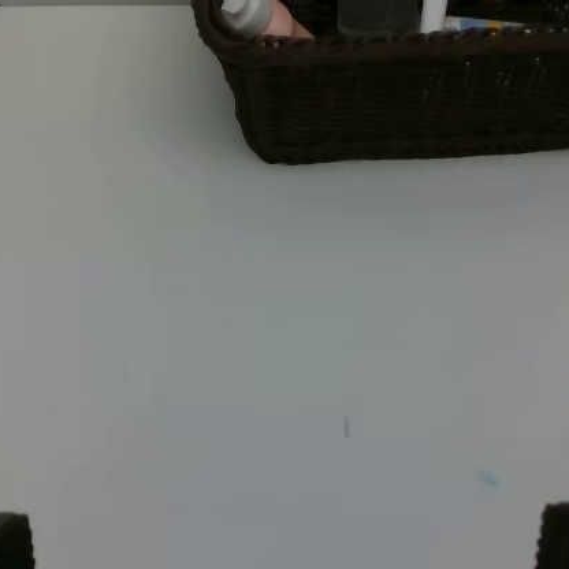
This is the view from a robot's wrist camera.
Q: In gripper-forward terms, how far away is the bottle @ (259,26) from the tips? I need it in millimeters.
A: The bottle @ (259,26): 355 millimeters.
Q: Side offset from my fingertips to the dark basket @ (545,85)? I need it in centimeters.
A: 15.2 centimeters to the right, roughly.
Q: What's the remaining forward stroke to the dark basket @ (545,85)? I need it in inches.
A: The dark basket @ (545,85) is 14.5 inches ahead.
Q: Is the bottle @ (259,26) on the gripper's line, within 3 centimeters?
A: no
